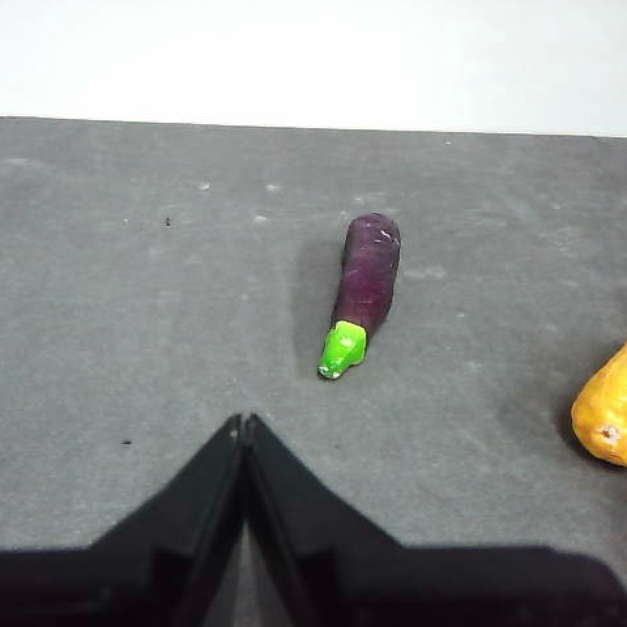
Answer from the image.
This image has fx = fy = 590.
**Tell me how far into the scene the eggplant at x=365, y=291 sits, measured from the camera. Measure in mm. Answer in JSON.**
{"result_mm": 348}

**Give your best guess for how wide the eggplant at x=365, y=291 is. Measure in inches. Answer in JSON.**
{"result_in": 1.3}

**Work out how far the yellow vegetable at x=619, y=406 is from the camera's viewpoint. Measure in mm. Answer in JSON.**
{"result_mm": 268}

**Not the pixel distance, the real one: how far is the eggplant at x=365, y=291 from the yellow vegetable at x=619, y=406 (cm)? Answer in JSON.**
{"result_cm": 13.8}

